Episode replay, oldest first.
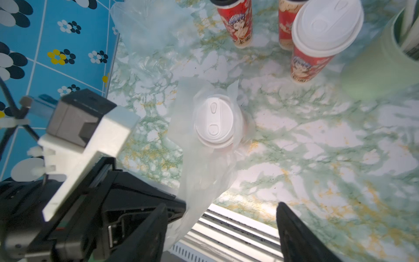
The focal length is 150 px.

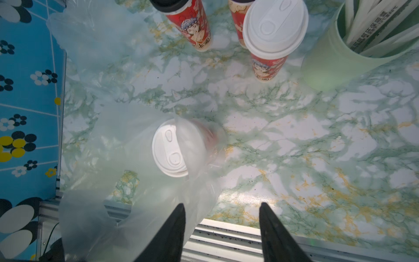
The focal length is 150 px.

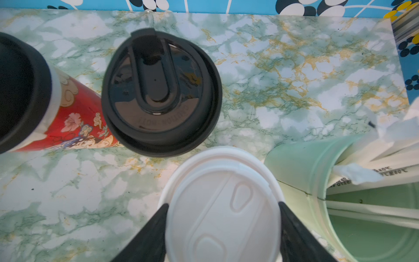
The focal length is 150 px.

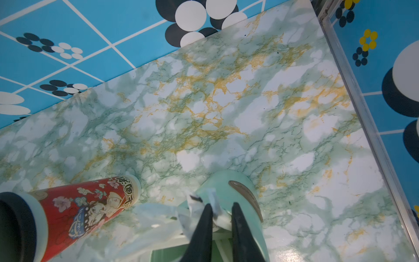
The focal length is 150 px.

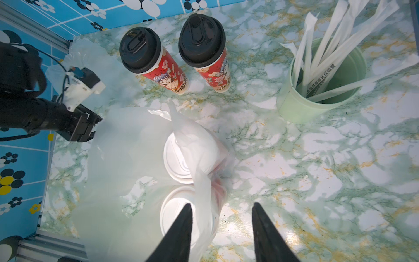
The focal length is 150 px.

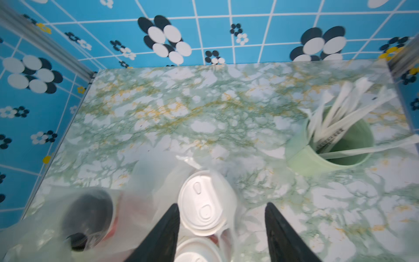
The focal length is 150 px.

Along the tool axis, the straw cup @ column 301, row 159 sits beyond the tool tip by 18.3 centimeters.
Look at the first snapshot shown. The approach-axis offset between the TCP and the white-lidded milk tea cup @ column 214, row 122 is 16.6 centimeters.
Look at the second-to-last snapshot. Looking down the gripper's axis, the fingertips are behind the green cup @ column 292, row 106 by 20.2 centimeters.
